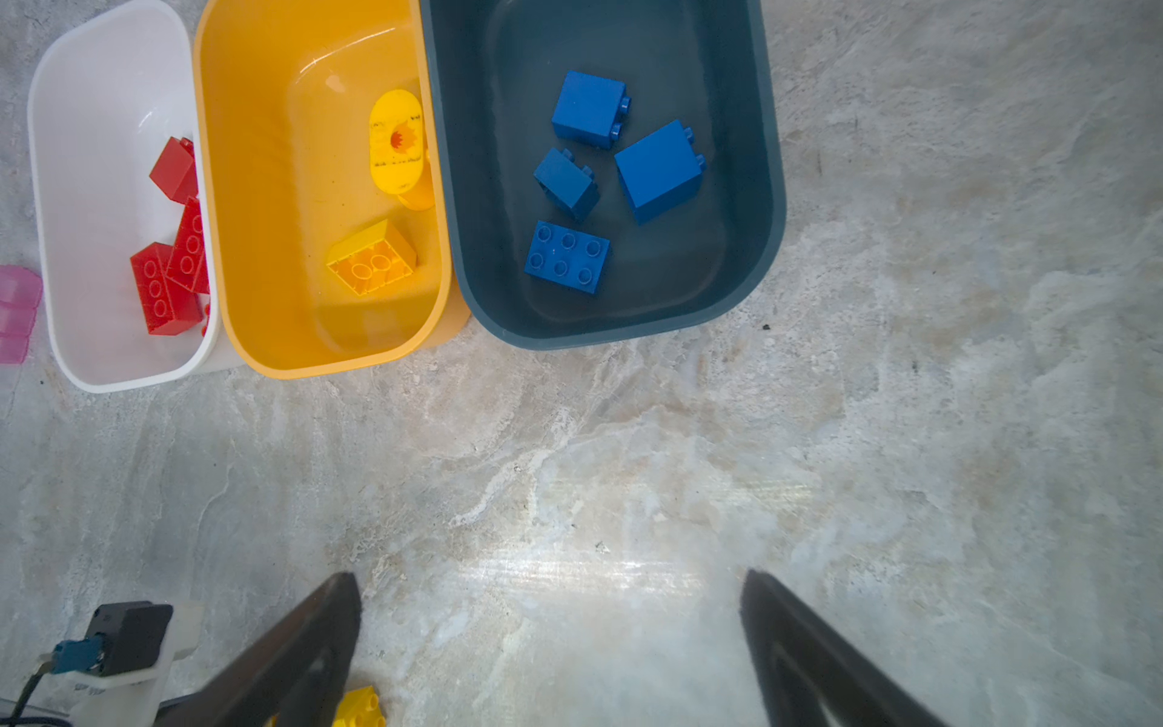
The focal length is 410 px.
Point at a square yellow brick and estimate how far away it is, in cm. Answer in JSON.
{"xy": [373, 258], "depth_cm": 27.3}
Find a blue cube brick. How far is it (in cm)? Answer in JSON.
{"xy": [660, 165], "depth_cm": 22.5}
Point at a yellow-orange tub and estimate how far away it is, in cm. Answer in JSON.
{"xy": [296, 64], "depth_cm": 30.8}
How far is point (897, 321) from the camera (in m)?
0.23
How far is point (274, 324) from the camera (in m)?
0.28
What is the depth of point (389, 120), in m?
0.27
